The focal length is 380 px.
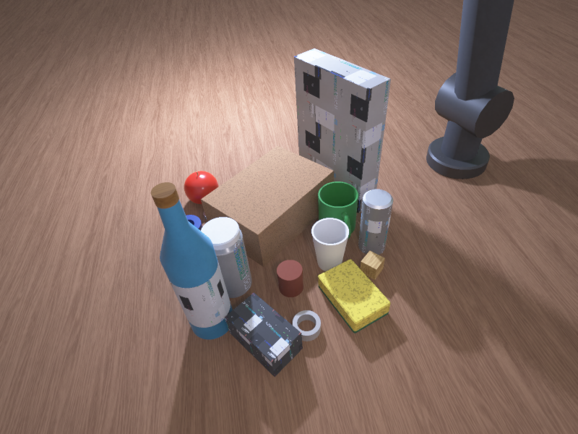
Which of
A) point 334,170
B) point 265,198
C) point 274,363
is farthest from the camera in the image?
point 334,170

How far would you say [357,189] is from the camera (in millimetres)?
804

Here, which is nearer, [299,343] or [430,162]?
[299,343]

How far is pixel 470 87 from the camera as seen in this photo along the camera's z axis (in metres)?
0.77

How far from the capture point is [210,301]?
58.3 centimetres

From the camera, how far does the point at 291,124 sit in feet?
3.70

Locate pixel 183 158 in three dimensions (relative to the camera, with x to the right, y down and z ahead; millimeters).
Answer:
(-284, -157, 1035)

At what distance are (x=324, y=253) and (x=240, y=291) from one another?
0.17 meters

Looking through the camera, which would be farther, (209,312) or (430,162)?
(430,162)

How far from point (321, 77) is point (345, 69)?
49 mm

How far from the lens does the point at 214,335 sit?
646 mm

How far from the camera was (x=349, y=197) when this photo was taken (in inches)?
31.62

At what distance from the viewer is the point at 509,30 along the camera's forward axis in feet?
5.03

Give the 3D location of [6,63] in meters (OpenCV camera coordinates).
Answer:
(-1.186, -0.646, 1.611)

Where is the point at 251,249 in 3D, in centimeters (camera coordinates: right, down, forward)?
(-7.4, 6.2, 74.4)

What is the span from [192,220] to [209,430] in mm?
424

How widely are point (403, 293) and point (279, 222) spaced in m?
0.26

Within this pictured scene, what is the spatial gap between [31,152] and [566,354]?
4.400 feet

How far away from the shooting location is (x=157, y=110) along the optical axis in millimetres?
1238

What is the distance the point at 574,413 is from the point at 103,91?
1523 millimetres

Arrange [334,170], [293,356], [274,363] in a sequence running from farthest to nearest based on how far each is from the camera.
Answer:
[334,170] > [293,356] > [274,363]

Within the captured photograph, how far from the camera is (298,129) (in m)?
0.87

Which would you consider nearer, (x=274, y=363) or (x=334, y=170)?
(x=274, y=363)
